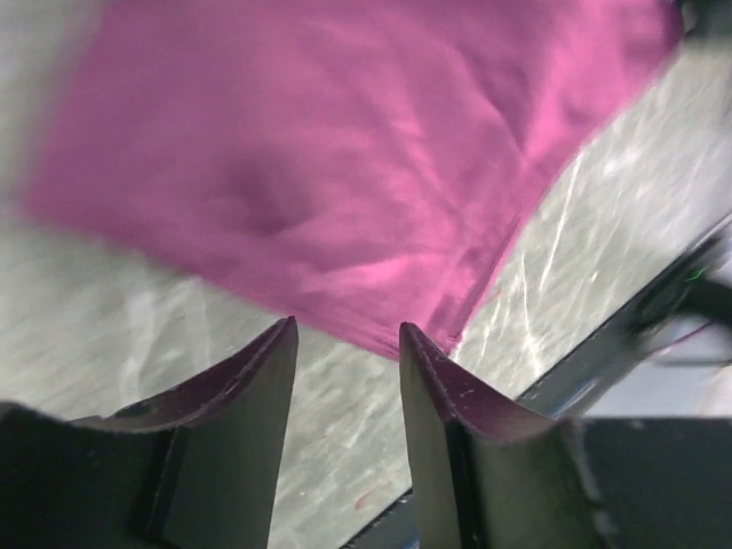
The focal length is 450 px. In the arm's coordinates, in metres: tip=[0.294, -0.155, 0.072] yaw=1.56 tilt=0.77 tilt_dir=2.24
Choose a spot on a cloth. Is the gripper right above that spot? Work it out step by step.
Cloth: at (344, 160)
Where the gripper would land: (265, 269)
Offset right in the image ≈ 0.041 m
Offset up in the image ≈ 0.043 m
Image right, in the arm's axes = (cos(yaw), sin(yaw)) = (cos(1.56), sin(1.56)) = (0.011, 1.000)
Image up, in the arm's axes = (-sin(yaw), cos(yaw)) = (-1.000, 0.011)
Move = offset right · image right + offset up · image up = 0.041 · (0.011, 1.000) + 0.043 · (-1.000, 0.011) = (-0.043, 0.041) m
Target = tip + move = (0.294, -0.155) + (-0.043, 0.041) = (0.251, -0.114) m
Length of the move = √((-0.043)² + 0.041²) = 0.059 m
Lined up (within 0.02 m)? 0.059 ≥ 0.02, so no
